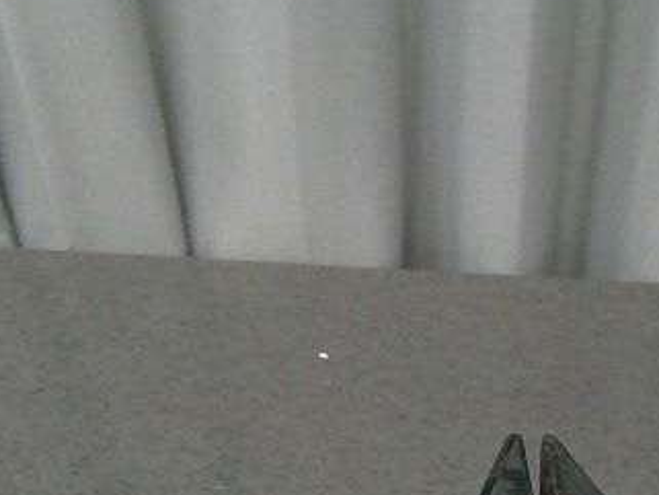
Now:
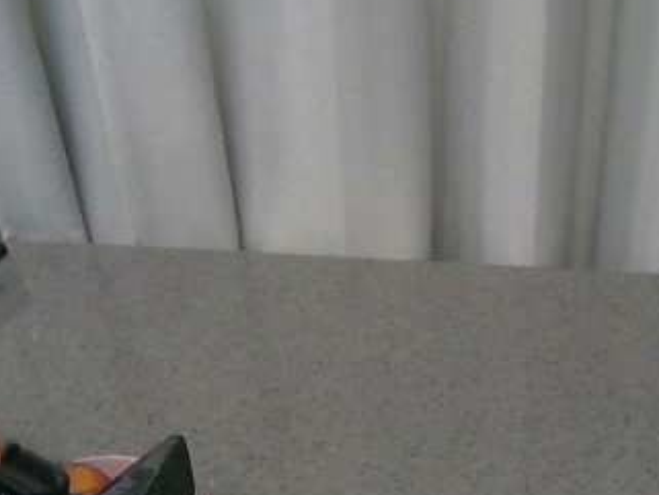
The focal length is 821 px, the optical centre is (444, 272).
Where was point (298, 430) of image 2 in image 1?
[247, 481]
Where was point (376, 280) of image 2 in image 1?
[340, 292]
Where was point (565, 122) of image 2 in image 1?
[553, 115]
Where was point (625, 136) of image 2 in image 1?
[620, 130]
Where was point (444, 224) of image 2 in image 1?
[417, 227]
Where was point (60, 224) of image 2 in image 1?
out of view
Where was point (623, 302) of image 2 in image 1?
[617, 318]
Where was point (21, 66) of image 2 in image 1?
out of view
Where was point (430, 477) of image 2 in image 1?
out of view
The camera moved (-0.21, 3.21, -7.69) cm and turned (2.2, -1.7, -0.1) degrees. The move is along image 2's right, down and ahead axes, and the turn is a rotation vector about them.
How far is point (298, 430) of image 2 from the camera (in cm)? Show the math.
Same point in image 1: (247, 481)
Lens distortion: small
With the camera's turn undone = (247, 481) rotated by (-2.2, 1.7, 0.1) degrees = (270, 513)
Parallax in y = 513 − 430 = 83 px
Pixels from centre = 513 − 272 = 241 px
Depth = (focal length × move down − pixels from centre × move ahead) ÷ parallax = (821 × 3.21 − 241 × (-7.69)) ÷ 83 = (2635.41 − (-1853.29)) ÷ 83 = 4488.7 ÷ 83 = 54.1 cm
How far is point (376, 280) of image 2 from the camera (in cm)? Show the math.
Same point in image 1: (340, 292)
Lens distortion: small
With the camera's turn undone = (340, 292) rotated by (-2.2, 1.7, 0.1) degrees = (364, 323)
Parallax in y = 323 − 280 = 43 px
Pixels from centre = 323 − 272 = 51 px
Depth = (focal length × move down − pixels from centre × move ahead) ÷ parallax = (821 × 3.21 − 51 × (-7.69)) ÷ 43 = (2635.41 − (-392.19)) ÷ 43 = 3027.6 ÷ 43 = 70.4 cm
